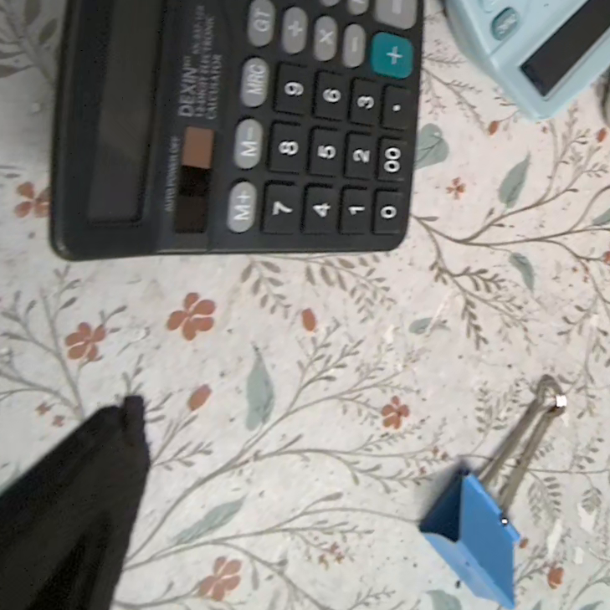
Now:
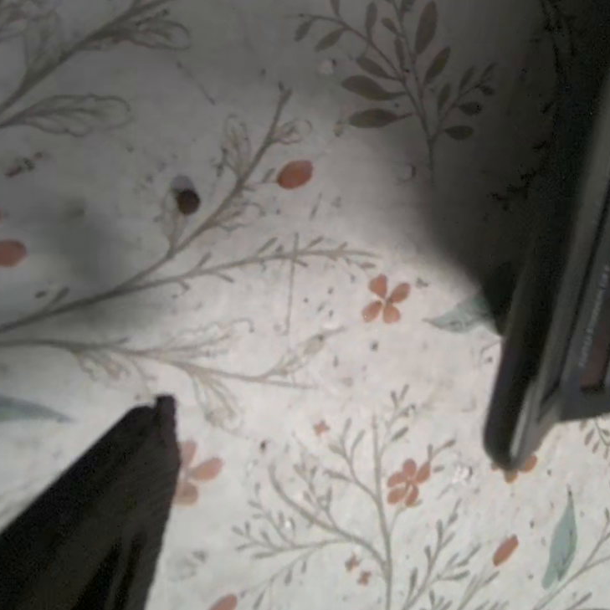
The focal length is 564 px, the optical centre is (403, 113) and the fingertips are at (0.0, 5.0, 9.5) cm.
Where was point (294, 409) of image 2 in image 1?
out of view
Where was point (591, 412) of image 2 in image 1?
[188, 248]
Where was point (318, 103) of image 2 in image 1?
out of view
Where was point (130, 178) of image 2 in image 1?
out of view
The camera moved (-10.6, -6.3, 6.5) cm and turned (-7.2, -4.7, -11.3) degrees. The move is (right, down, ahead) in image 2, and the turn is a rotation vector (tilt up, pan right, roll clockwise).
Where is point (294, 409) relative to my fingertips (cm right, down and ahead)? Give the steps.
In image 1: out of view, so can't triangulate
Depth by eye ≈ 13.0 cm
Right of the camera ≈ -2.5 cm
Down from the camera ≈ 6.4 cm
From the fingertips = (right, down, depth) − fingertips = (-2.5, 6.4, 13.0) − (0.0, 5.0, 9.5) = (-2.5, 1.4, 3.5) cm
Would the fingertips close on that exact spot? no
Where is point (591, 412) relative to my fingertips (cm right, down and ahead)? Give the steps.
In image 1: (188, 248)
Lens distortion: small
With the camera's turn undone = (188, 248) rotated by (7.2, 4.7, 11.3) degrees = (228, 135)
Disparity in x = 228 − 591 = -363 px
Pixels from centre = 228 − 403 = -175 px
Depth = (focal length × move right − pixels from centre × move ahead) / disparity = (564 × (-10.6) − (-175) × 6.5) / (-363) = (-5978.4 − (-1137.5)) / (-363) = -4840.9 / (-363) = 13.3 cm
Right of the camera ≈ 4.4 cm
Down from the camera ≈ 6.6 cm
From the fingertips = (right, down, depth) − fingertips = (4.4, 6.6, 13.3) − (0.0, 5.0, 9.5) = (4.4, 1.6, 3.8) cm
Would the fingertips close on that exact spot? no
